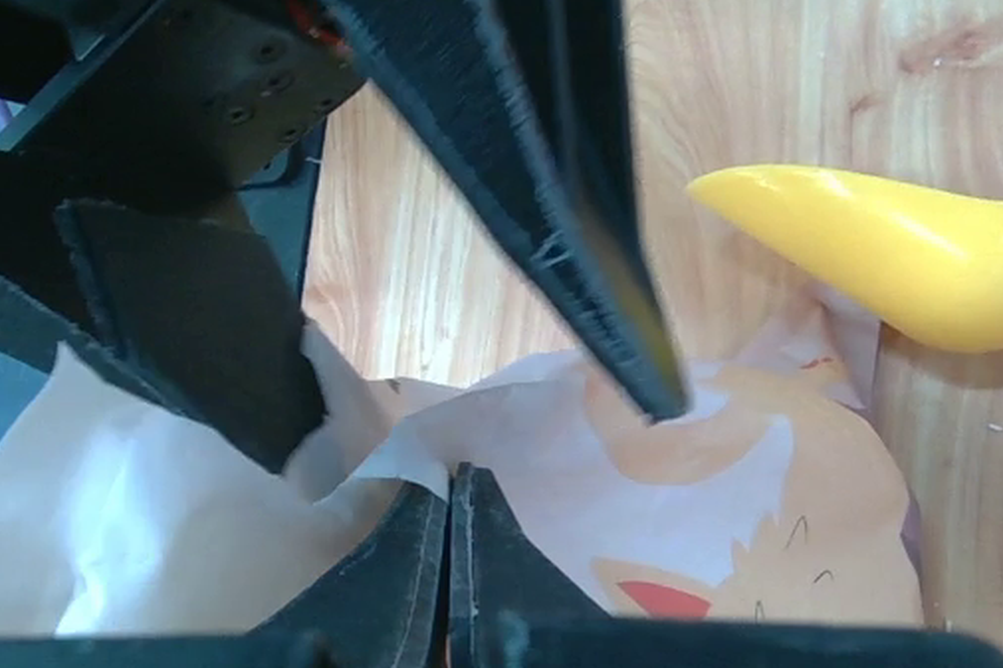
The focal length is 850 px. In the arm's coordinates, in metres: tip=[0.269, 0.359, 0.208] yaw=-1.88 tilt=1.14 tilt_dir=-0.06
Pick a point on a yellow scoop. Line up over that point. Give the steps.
Yellow scoop: pixel (984, 266)
Spot straight below the gripper: (686, 530)
Offset right in the picture: about 0.101 m
Offset up in the picture: about 0.069 m
Picture right, in the arm's axes = (cos(yaw), sin(yaw)) = (cos(-1.88), sin(-1.88)) = (-0.304, -0.953)
Picture up, in the arm's axes = (-sin(yaw), cos(yaw)) = (0.953, -0.304)
Move = offset right * picture right + offset up * picture up = 0.101 * (-0.304, -0.953) + 0.069 * (0.953, -0.304) = (0.035, -0.117) m
Goal = tip + move = (0.269, 0.359) + (0.035, -0.117) = (0.304, 0.242) m
Length of the move = sqrt(0.035^2 + (-0.117)^2) = 0.122 m
Already lined up (within 0.02 m)? 0.122 >= 0.02, so no
